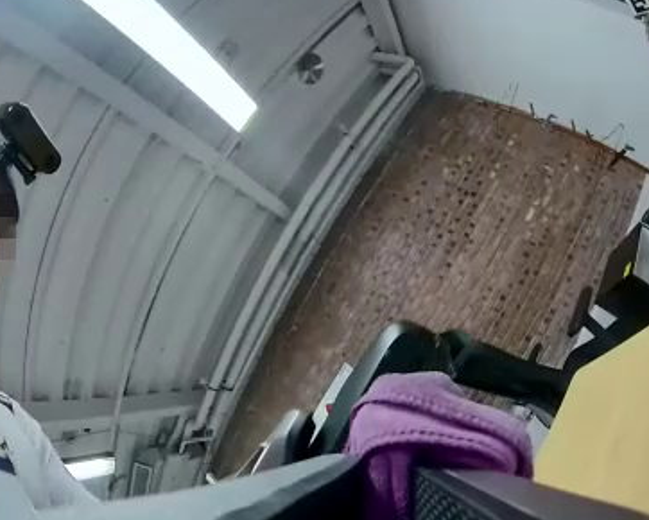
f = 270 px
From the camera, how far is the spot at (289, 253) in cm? 220
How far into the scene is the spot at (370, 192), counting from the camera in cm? 237
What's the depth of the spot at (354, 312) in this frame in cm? 207
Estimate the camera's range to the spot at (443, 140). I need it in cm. 219
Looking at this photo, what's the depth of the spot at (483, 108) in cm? 211
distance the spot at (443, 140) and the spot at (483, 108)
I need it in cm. 50
